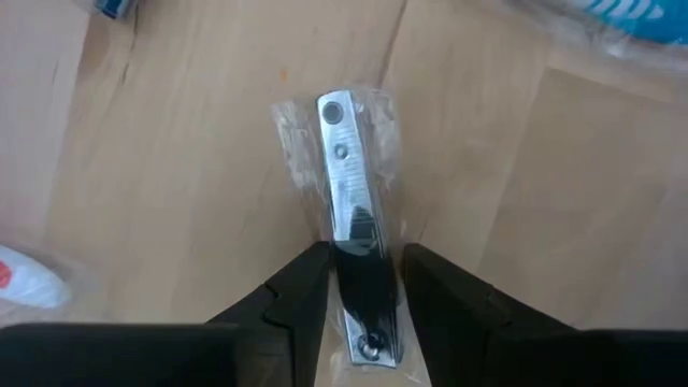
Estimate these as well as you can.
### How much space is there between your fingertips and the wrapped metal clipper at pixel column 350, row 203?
0.8 in in a straight line.

